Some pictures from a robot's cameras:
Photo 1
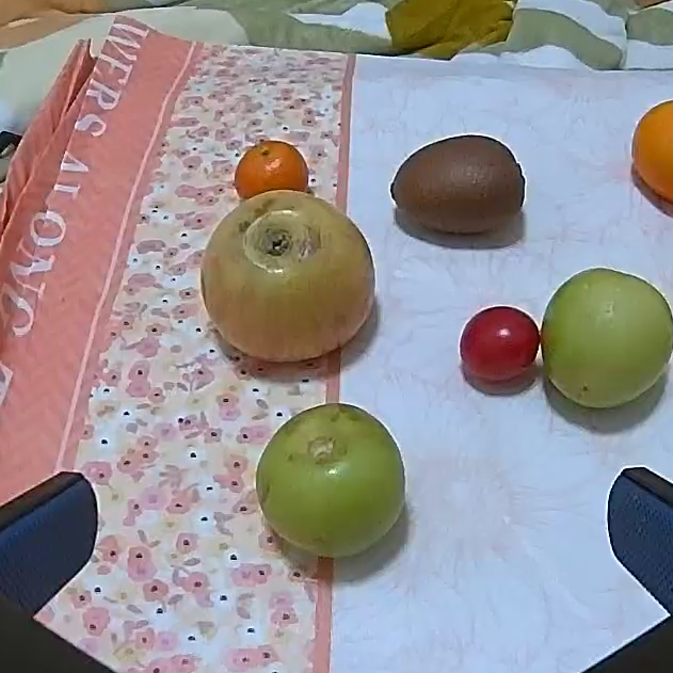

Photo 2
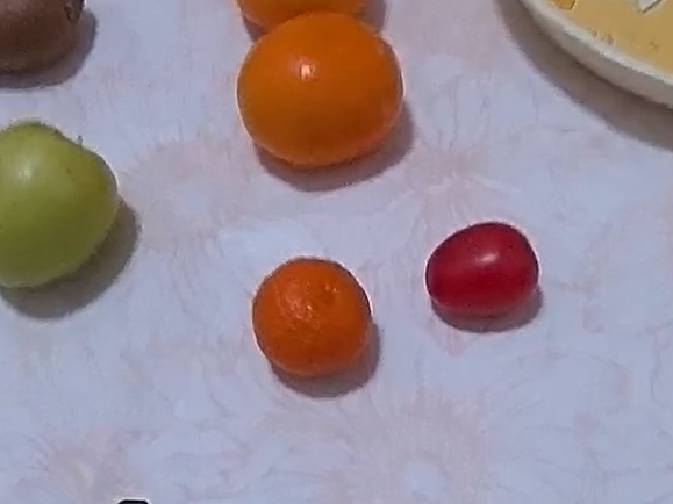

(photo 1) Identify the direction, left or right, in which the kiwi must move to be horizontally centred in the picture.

Left

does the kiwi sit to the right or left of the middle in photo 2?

Left

